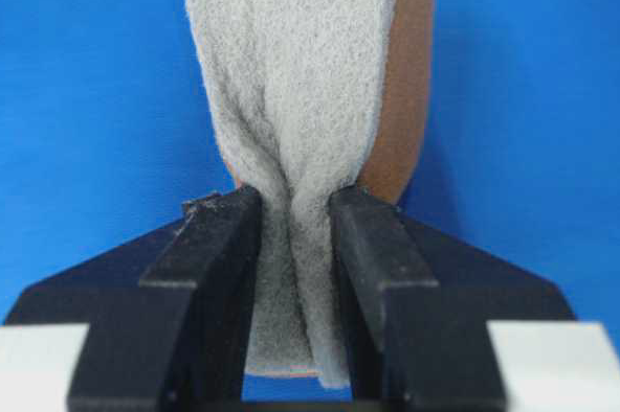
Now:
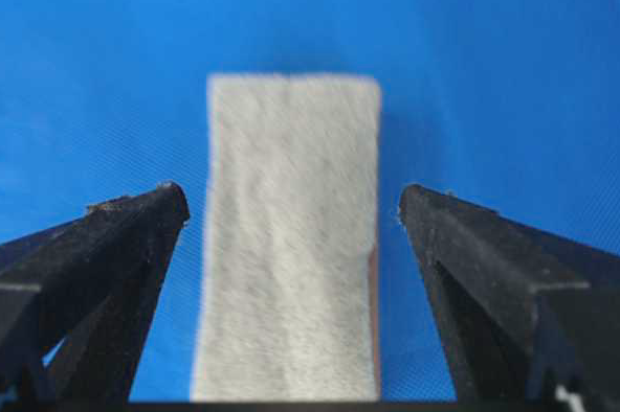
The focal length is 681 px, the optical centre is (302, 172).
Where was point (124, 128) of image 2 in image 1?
out of view
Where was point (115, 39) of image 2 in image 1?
out of view
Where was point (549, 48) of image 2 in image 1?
out of view
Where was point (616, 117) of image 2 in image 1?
out of view
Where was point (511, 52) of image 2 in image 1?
out of view
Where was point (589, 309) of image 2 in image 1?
on the gripper
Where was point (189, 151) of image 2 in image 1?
hidden
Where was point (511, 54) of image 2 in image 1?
out of view
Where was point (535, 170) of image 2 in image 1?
out of view
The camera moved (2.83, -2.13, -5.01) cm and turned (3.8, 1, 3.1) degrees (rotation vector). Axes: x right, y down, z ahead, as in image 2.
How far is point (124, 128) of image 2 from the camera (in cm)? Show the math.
Match in image 1: out of view, so can't triangulate
Depth by eye ≈ 25.8 cm
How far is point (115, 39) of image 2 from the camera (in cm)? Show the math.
Match in image 1: out of view, so can't triangulate
Depth by eye ≈ 26.7 cm
